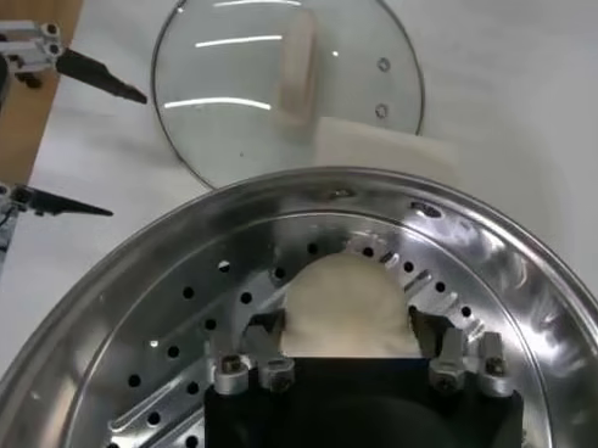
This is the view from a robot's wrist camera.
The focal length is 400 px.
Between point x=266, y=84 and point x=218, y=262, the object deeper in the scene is point x=266, y=84.
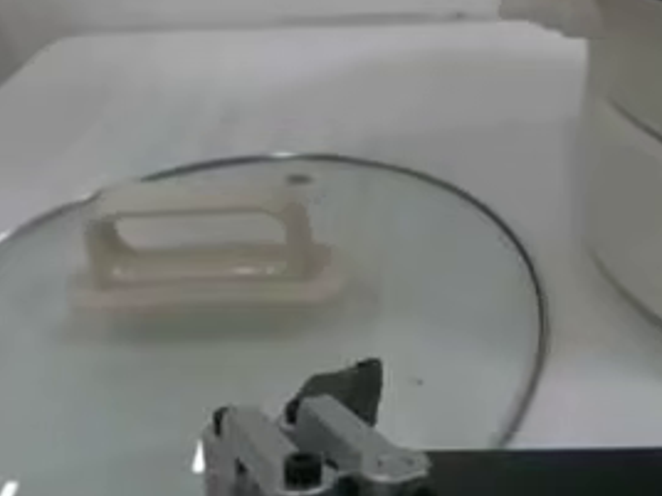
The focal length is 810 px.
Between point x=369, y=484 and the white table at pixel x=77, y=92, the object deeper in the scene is the white table at pixel x=77, y=92.
